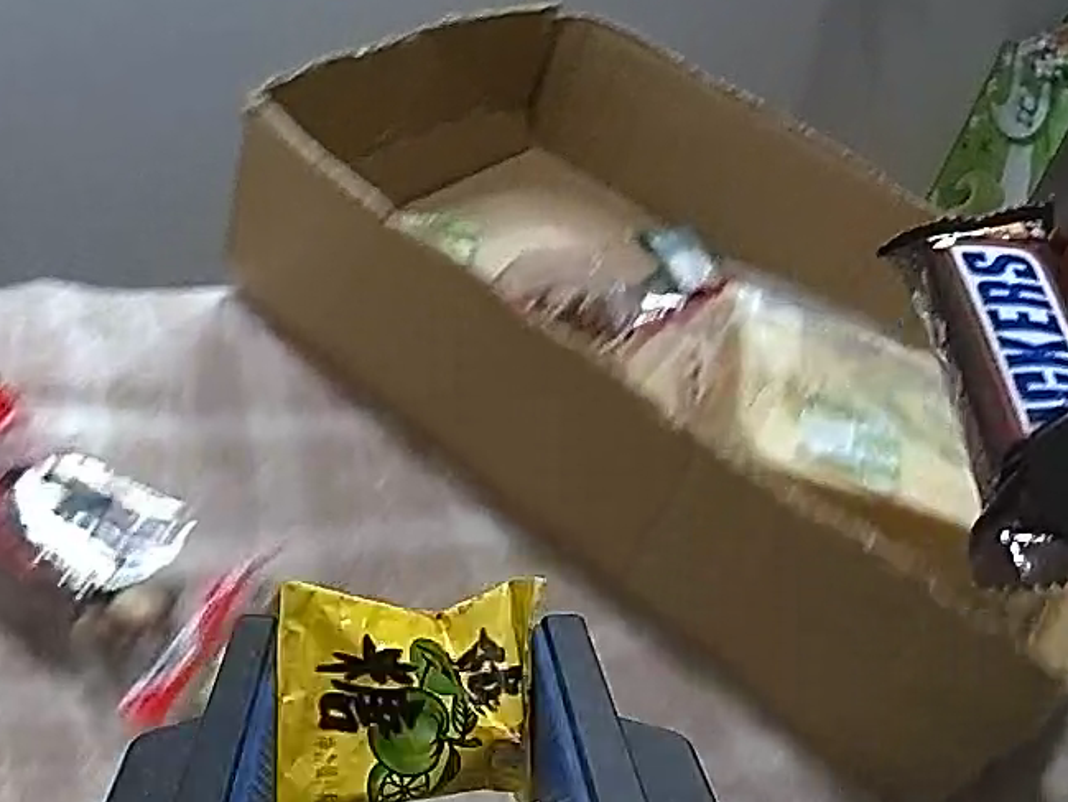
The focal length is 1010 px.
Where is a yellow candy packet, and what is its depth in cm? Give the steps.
Pixel: (397, 705)
Edge pixels: (407, 608), (410, 799)
Size in the image = sqrt((410 - 407)**2 + (799 - 608)**2) = 191 px
Physical size ~ 2.2 cm
Depth = focal length * physical size / size in the image = 1010 * 2.2 / 191 = 11.6 cm
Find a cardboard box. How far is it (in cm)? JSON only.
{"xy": [909, 676], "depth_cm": 19.3}
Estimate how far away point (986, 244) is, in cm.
16.4
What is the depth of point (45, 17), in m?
0.600
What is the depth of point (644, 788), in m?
0.088
